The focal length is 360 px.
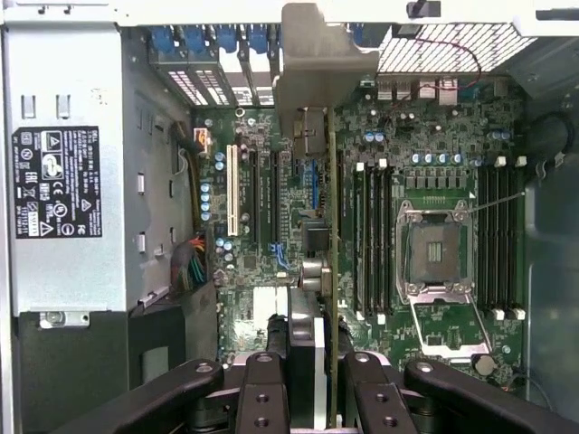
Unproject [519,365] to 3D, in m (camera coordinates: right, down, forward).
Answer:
(0.232, 0.145, 0.354)

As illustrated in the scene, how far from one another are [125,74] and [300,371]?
0.630 feet

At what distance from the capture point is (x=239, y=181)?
346 millimetres

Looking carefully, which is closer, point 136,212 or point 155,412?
point 155,412

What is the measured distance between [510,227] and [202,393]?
35.3cm

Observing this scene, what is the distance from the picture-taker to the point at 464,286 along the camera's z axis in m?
0.350

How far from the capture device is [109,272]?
0.673 feet

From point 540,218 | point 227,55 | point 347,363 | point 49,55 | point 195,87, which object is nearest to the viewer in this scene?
point 347,363

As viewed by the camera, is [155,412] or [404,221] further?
[404,221]

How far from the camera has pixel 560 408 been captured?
0.308 m

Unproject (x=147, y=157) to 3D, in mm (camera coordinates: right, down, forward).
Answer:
(-96, -43, 241)

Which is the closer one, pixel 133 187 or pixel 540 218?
pixel 133 187

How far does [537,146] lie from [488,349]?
7.59 inches

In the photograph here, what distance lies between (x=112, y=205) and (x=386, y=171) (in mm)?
241

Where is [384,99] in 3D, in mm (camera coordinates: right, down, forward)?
(90, -114, 332)

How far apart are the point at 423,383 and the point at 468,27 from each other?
0.213 meters

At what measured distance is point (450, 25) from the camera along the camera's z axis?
0.211 metres

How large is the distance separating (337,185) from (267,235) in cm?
8.4

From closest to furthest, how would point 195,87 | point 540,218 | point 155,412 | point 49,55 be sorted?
point 155,412 < point 49,55 < point 195,87 < point 540,218

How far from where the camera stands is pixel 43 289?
0.672ft

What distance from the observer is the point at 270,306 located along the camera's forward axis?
1.139 ft

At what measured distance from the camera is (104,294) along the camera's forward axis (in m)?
0.205

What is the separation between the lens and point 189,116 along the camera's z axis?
1.116 feet
